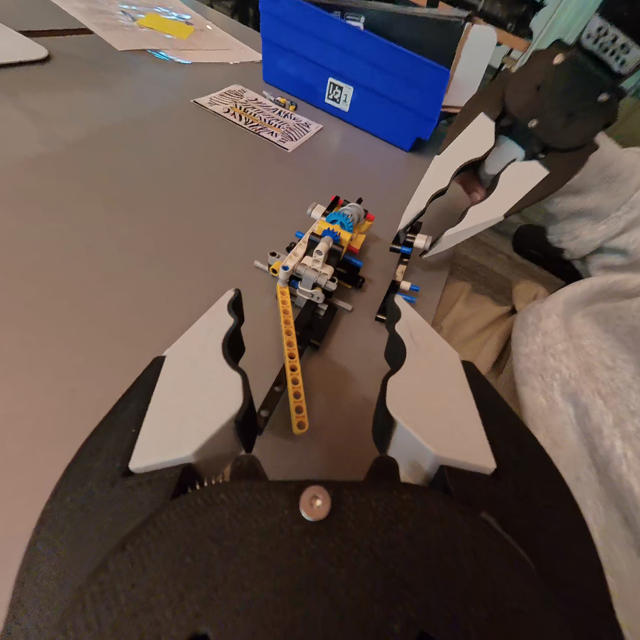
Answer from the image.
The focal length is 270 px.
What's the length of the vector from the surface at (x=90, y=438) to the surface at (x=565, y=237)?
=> It comes to 41.1 centimetres.
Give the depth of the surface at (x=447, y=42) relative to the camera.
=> It's 35.0 centimetres away.
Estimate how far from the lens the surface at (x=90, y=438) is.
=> Close to 6.5 centimetres.
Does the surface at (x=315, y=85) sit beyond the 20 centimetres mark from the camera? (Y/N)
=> Y
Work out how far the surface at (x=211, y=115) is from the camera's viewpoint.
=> 33.7 centimetres from the camera.
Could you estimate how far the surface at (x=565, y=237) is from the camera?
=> Roughly 29.2 centimetres from the viewpoint.
